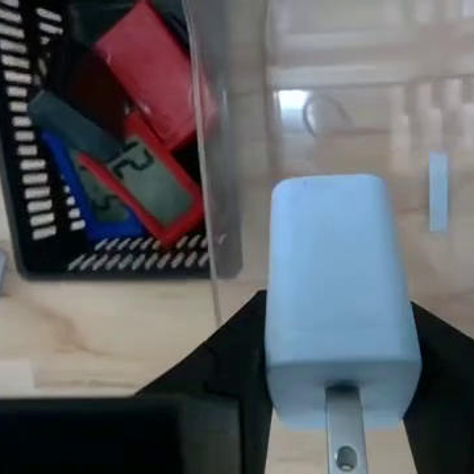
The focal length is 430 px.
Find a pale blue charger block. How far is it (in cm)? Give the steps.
Location: (340, 290)
Opposite edges: (267, 301), (408, 301)
Apparent size = 408 − 267 = 141 px
Actual size ≈ 2.7 cm
Depth = focal length × actual size / apparent size = 430 × 2.7 / 141 = 8.2 cm
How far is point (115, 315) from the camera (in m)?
0.271
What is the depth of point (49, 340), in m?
0.281
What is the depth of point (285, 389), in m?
0.078
